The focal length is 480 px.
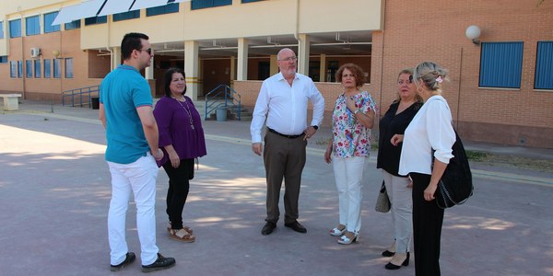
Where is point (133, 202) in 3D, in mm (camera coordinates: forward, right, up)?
(6102, -1833, -831)

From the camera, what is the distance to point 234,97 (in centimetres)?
2194

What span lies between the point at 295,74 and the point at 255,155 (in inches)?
217

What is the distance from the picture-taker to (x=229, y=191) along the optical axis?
6.83 metres

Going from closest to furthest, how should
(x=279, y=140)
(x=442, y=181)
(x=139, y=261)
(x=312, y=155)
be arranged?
1. (x=442, y=181)
2. (x=139, y=261)
3. (x=279, y=140)
4. (x=312, y=155)

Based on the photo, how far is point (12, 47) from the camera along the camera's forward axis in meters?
38.2

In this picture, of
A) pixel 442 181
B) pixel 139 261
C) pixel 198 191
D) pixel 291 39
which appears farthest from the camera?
pixel 291 39

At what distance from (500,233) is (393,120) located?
209cm

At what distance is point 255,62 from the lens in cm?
3209

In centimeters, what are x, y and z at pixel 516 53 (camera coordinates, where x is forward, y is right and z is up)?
(1365, 687, 241)

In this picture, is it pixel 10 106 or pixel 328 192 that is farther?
pixel 10 106

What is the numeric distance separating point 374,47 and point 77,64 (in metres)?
22.4

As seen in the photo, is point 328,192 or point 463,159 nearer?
point 463,159

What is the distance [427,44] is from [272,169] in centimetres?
1184

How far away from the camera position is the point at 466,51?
1448 cm

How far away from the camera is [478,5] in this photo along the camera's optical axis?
1420cm

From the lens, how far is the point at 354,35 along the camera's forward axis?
1886 cm

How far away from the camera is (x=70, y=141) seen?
12305 mm

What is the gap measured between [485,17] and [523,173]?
682cm

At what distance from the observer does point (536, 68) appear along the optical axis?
13336 millimetres

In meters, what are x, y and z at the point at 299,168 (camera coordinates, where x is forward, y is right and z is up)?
(5.04, 0.24, -0.33)

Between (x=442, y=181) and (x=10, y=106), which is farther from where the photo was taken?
(x=10, y=106)

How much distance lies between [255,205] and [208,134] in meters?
8.43
